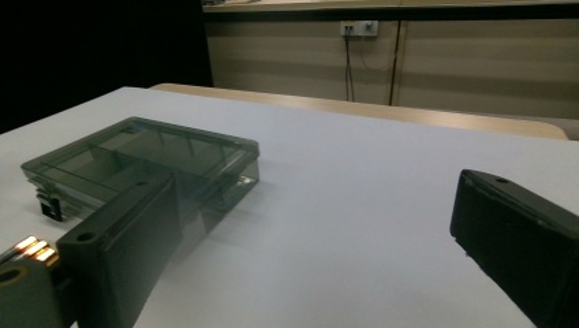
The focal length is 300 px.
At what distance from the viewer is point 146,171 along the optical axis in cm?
28.9

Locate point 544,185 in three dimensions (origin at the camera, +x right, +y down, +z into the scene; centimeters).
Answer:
(24.6, 2.1, 28.4)

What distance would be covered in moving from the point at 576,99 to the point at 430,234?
1534 millimetres

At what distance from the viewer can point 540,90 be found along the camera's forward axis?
1.283 m

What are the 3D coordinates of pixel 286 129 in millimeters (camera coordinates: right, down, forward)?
(-4, -49, 424)

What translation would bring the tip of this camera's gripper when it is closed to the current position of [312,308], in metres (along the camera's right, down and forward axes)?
(0.006, 0.089, 0.083)

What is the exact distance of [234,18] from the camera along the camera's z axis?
1.295 metres

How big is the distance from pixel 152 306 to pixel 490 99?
1.604 metres

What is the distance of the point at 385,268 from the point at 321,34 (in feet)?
4.762

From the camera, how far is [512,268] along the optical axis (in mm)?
74

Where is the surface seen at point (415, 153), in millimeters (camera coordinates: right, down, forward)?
(148, -12, 346)

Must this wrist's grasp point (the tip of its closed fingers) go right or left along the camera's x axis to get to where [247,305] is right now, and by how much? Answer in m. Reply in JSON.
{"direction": "left", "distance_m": 0.037}

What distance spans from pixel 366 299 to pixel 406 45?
143.7 centimetres

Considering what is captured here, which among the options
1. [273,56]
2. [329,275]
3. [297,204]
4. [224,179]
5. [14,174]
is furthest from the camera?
[273,56]

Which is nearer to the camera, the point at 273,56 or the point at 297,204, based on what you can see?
the point at 297,204

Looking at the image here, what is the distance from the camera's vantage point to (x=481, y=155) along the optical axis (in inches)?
13.17

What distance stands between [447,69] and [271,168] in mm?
1351

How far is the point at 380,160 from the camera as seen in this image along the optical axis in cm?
33.8

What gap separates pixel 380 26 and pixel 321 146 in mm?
1228

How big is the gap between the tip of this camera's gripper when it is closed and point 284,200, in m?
0.181

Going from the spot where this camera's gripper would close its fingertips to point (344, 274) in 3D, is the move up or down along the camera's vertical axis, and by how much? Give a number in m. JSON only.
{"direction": "down", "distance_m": 0.074}

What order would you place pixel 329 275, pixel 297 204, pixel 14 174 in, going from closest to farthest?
1. pixel 329 275
2. pixel 297 204
3. pixel 14 174

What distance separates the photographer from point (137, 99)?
0.577 metres

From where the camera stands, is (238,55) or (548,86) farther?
(238,55)

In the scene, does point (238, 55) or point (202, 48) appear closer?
point (202, 48)

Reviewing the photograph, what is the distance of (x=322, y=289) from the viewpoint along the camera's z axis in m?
0.207

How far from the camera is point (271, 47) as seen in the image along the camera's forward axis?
159.9 cm
